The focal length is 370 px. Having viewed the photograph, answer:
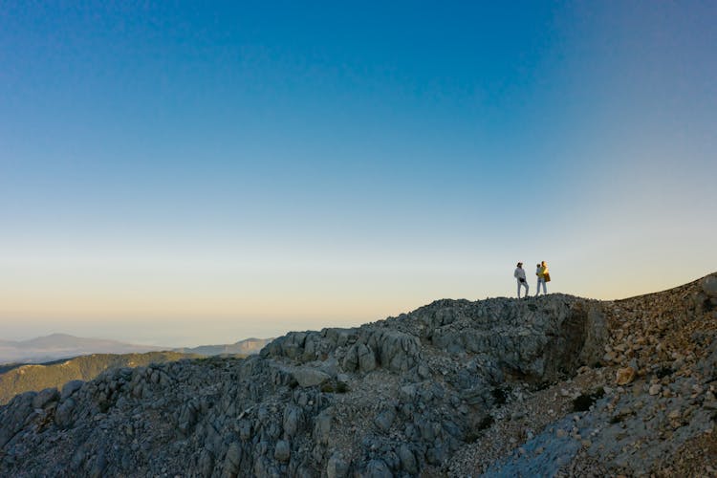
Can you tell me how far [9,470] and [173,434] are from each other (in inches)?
626

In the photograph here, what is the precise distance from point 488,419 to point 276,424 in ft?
54.7

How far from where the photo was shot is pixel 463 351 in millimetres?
33938

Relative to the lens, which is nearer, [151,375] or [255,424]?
[255,424]

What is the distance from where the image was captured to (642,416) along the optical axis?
19.6m

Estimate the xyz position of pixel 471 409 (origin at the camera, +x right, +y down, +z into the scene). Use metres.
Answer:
(8.86, 13.35, 29.23)

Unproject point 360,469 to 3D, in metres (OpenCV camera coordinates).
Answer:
(0.16, 15.90, 25.73)

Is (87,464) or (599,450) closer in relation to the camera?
(599,450)

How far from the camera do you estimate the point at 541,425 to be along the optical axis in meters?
24.5

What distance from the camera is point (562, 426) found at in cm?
2277

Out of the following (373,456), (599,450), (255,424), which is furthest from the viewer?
(255,424)

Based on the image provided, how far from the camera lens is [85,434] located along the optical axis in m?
36.7

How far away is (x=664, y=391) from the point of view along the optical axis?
19891mm

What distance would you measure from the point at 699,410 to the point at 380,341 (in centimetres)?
2254

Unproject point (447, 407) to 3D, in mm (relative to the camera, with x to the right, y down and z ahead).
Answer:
(6961, 13141, 29109)

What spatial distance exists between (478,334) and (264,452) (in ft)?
67.6

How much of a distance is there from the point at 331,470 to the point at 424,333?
49.5 ft

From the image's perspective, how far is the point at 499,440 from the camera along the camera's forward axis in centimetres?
2581

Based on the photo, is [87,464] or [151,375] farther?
[151,375]

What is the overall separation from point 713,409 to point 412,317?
950 inches

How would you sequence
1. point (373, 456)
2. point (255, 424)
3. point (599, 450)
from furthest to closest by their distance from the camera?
point (255, 424) → point (373, 456) → point (599, 450)

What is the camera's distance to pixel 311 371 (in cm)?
3381

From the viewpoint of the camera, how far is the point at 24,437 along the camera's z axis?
1499 inches
